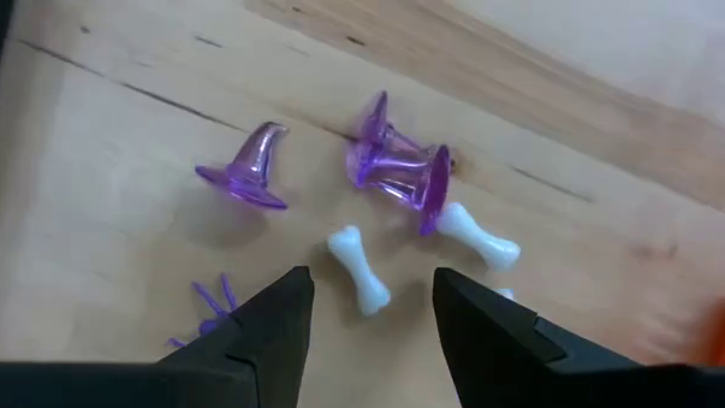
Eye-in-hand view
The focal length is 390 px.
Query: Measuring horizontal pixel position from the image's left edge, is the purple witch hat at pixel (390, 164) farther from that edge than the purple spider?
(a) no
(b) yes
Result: b
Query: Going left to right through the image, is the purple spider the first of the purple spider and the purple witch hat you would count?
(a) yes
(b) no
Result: a
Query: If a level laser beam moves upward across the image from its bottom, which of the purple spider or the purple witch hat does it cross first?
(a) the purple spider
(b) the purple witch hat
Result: a
